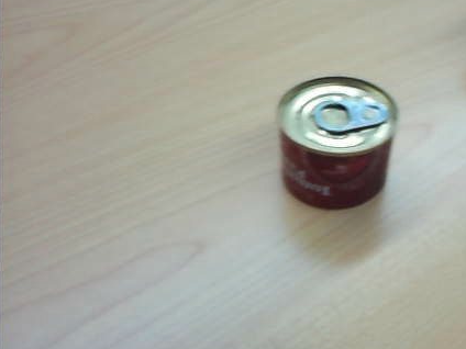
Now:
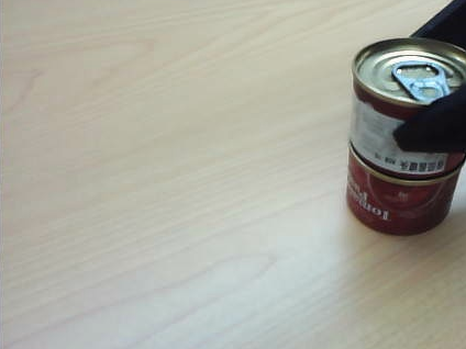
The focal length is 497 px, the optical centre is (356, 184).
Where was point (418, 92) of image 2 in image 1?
moved
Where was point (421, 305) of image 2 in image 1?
[354, 283]
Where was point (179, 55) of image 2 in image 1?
[102, 40]
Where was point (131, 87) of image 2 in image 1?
[49, 75]
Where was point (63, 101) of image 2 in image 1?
out of view
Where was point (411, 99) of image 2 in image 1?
moved
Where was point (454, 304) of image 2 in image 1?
[388, 279]
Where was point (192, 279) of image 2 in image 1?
[113, 273]
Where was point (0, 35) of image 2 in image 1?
out of view
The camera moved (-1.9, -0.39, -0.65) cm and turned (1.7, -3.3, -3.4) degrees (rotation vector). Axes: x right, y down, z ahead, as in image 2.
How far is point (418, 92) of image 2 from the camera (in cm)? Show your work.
Match in image 1: it moved, so can't triangulate
Depth by eye ≈ 19.2 cm
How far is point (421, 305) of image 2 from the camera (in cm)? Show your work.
Match in image 1: (354, 283)
Lens distortion: small
With the camera's turn undone = (354, 283) rotated by (-1.7, 3.3, 3.4) degrees = (376, 299)
Disparity in x = 376 − 421 = -45 px
Pixels from centre = 376 − 356 = 20 px
Depth = (focal length × move right − pixels from centre × move ahead) / disparity = (497 × (-1.9) − 20 × (-0.65)) / (-45) = (-944.3 − (-13)) / (-45) = -931.3 / (-45) = 20.7 cm
